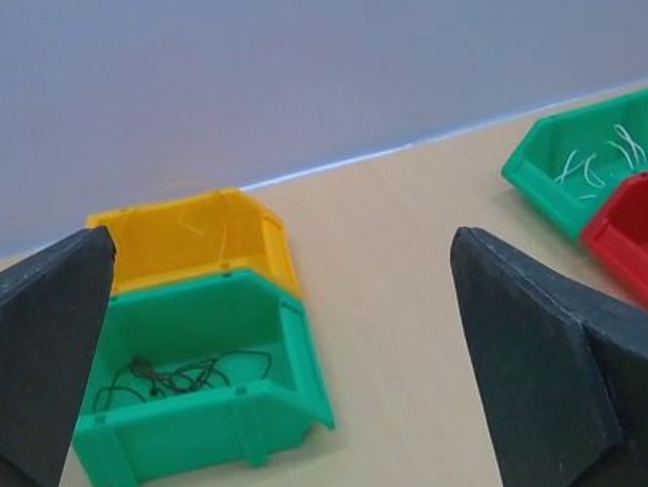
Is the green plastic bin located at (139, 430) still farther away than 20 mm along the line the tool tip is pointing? yes
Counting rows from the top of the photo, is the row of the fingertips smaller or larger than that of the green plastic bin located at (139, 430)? smaller
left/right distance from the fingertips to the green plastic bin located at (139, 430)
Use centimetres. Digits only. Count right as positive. -9.8
